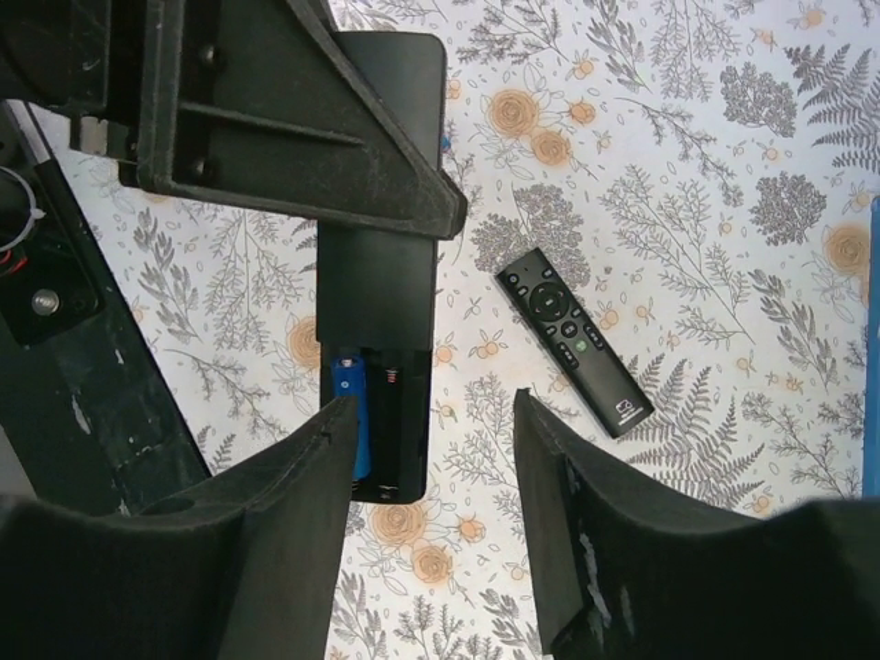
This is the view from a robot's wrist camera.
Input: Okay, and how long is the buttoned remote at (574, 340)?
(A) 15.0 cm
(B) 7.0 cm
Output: (A) 15.0 cm
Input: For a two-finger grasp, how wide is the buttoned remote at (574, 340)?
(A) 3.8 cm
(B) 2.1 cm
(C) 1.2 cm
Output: (A) 3.8 cm
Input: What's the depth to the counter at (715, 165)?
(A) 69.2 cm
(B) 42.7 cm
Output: (B) 42.7 cm
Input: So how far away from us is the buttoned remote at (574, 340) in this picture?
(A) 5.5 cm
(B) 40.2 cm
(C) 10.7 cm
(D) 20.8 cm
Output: (B) 40.2 cm
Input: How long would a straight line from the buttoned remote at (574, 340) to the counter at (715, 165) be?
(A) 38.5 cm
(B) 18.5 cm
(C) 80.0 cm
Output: (B) 18.5 cm
